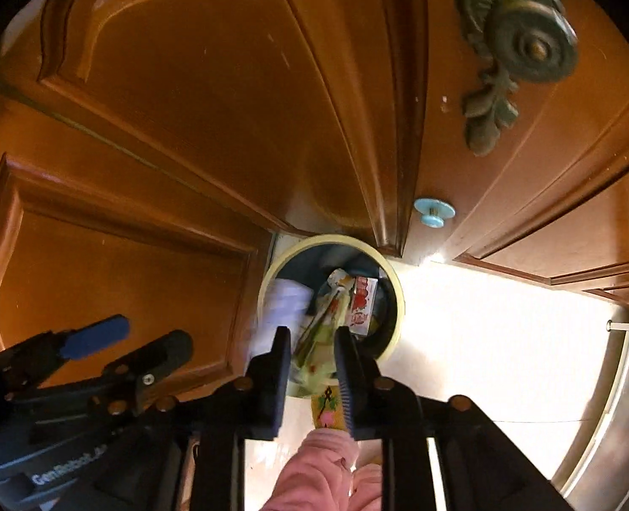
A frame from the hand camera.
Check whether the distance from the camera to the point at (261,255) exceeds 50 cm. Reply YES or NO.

YES

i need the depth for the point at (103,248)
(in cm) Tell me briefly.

23.3 cm.

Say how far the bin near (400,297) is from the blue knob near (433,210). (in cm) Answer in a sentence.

The distance is about 20.8 cm.

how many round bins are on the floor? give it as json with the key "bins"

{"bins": 1}

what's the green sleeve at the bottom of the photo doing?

the sleeve is pink, not green

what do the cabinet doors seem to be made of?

they look like they're made of polished brown wood.

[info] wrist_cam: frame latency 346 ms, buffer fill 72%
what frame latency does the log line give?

the log gives a frame latency of 346 ms.

